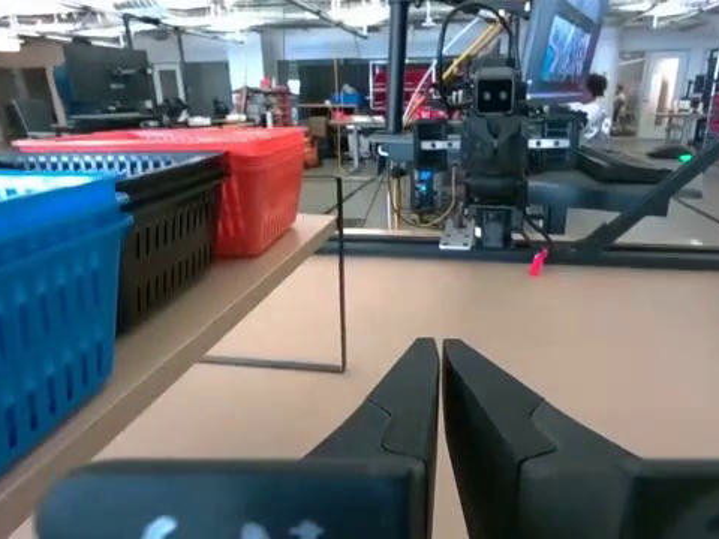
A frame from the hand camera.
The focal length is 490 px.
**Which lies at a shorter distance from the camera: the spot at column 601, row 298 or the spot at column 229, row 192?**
It's the spot at column 229, row 192.

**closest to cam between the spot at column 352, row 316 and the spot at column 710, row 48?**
That's the spot at column 352, row 316.

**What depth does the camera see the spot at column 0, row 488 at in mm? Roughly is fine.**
Approximately 129 mm.

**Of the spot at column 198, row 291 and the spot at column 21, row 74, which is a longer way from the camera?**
I'd go with the spot at column 21, row 74.

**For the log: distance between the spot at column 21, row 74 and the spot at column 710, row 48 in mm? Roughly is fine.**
Best guess: 4903 mm.

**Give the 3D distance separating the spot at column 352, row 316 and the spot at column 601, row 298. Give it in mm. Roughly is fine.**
Estimated: 236 mm.

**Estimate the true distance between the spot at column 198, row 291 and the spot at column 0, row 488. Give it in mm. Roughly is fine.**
I get 133 mm.

